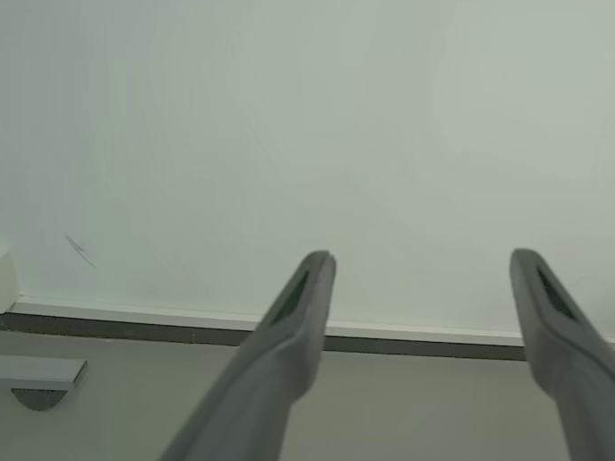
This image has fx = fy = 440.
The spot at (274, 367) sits 81 millimetres from the camera.
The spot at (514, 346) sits 786 millimetres from the camera.
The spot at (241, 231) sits 707 millimetres from the camera.
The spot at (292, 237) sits 707 millimetres from the camera.
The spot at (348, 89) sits 584 millimetres from the camera.
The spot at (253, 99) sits 605 millimetres from the camera.
